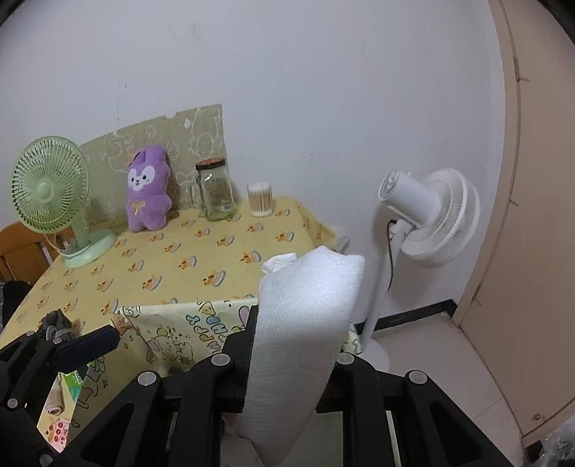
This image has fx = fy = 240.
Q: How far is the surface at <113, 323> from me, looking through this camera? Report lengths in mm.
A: 153 mm
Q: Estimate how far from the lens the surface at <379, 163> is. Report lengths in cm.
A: 67.5 cm
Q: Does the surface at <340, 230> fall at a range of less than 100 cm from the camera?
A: yep
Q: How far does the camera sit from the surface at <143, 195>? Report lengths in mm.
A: 516 mm
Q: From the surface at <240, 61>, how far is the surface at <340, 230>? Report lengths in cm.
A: 58.8 cm
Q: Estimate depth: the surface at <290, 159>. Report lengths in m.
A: 0.642 m
